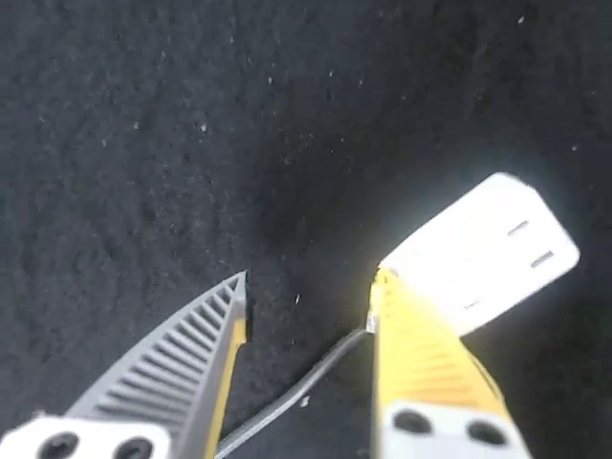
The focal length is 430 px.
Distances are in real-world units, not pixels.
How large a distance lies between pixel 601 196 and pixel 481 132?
0.046m

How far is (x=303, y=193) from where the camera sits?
138 millimetres

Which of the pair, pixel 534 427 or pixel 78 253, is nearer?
pixel 78 253

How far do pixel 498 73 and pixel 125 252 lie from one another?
0.128 metres

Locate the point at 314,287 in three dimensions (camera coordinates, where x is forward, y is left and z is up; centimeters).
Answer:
(14.6, -0.7, -2.2)

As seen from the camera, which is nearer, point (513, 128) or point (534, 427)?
point (513, 128)

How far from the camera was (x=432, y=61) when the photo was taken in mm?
131

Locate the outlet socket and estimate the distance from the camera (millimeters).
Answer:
(488, 252), 134 millimeters

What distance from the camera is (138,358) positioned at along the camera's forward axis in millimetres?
89

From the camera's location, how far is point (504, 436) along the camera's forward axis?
71 mm

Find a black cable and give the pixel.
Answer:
[288,403]

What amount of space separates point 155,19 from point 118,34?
0.012 metres

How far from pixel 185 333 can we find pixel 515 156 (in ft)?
0.368

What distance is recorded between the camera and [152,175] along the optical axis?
0.441 feet

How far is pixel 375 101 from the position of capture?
13.3 cm

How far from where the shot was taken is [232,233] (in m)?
0.140

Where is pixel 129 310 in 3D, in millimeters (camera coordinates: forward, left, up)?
(144, 54, -29)

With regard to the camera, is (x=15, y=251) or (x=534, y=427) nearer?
(x=15, y=251)

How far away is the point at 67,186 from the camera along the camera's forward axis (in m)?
0.134
